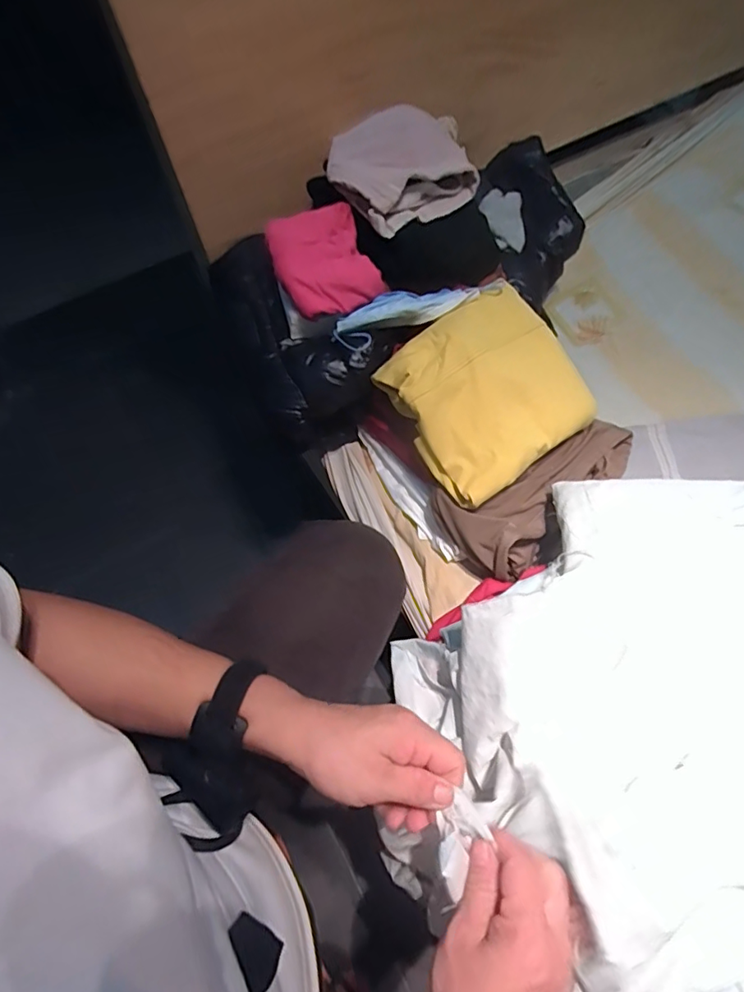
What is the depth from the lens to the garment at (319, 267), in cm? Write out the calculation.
Edge pixels: (299, 212), (346, 314)
Real size across the view ≈ 12.7 cm
Size in pixels = √((346 − 299)² + (314 − 212)²) = 112 px
Focal length ≈ 530 px
Distance from the camera = focal length × real size ÷ size in pixels = 530 × 12.7 ÷ 112 = 60.1 cm
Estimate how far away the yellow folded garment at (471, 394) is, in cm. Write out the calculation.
Edge pixels: (416, 448), (558, 339)
Real size across the view ≈ 19.5 cm
Size in pixels = √((558 − 416)² + (448 − 339)²) = 179 px
Distance from the camera = focal length × real size ÷ size in pixels = 530 × 19.5 ÷ 179 = 57.7 cm
